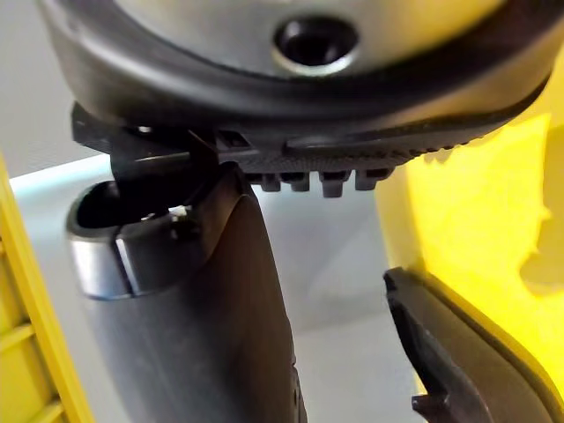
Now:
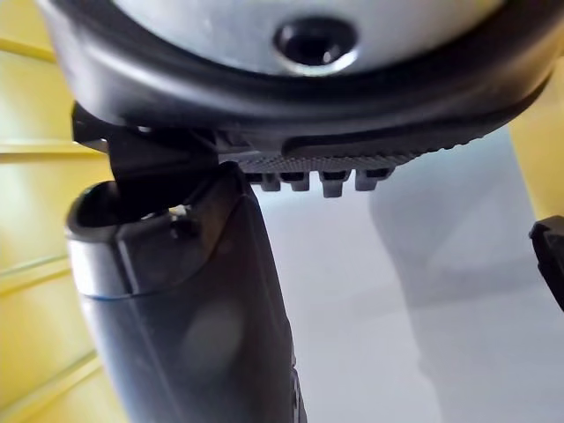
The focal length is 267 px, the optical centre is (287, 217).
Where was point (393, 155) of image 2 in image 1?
on the gripper
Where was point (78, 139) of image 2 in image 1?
on the gripper
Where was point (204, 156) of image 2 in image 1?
on the gripper
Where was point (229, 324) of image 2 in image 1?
moved
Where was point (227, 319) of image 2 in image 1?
moved
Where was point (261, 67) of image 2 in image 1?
moved
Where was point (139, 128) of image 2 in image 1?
on the gripper
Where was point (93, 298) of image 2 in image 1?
on the gripper
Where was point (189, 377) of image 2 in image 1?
moved
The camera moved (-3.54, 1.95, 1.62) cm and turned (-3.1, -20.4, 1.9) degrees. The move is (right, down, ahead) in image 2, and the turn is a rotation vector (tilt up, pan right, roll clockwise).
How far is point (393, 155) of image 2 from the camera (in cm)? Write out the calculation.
Match in image 1: it moves with the camera, so can't triangulate
Depth ≈ 7.5 cm
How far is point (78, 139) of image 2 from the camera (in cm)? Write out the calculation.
Match in image 1: it moves with the camera, so can't triangulate
Depth ≈ 6.0 cm
